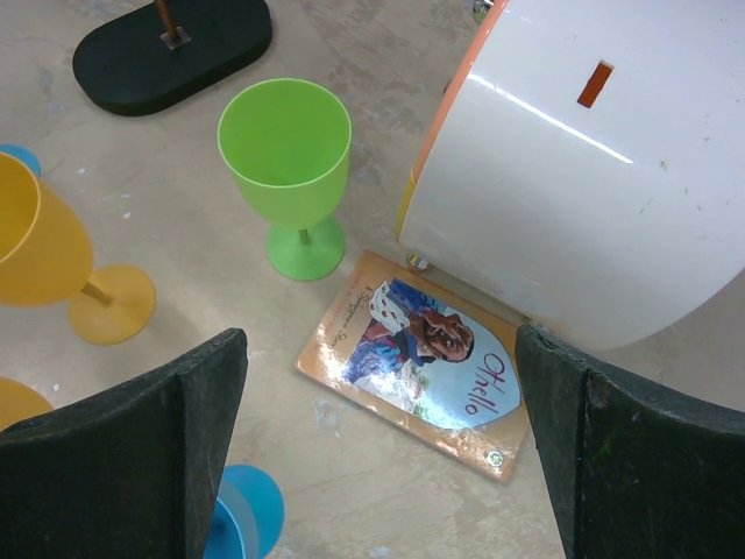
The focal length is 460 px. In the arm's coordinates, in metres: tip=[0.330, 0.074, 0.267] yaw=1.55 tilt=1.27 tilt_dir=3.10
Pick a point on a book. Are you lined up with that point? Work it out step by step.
Book: pixel (412, 352)
Spot straight below the gripper: (358, 414)
Gap right in the image ≈ 0.047 m
Gap up in the image ≈ 0.052 m
Image right, in the arm's axes = (cos(yaw), sin(yaw)) = (cos(1.55), sin(1.55)) = (0.021, 1.000)
Image up, in the arm's axes = (-sin(yaw), cos(yaw)) = (-1.000, 0.021)
Move = gap right * image right + gap up * image up = 0.047 * (0.021, 1.000) + 0.052 * (-1.000, 0.021) = (-0.051, 0.048) m
New position = tip + move = (0.330, 0.074) + (-0.051, 0.048) = (0.279, 0.122) m
Distance to move = sqrt((-0.051)^2 + 0.048^2) = 0.070 m
Lined up (within 0.02 m)? 0.070 >= 0.02, so no
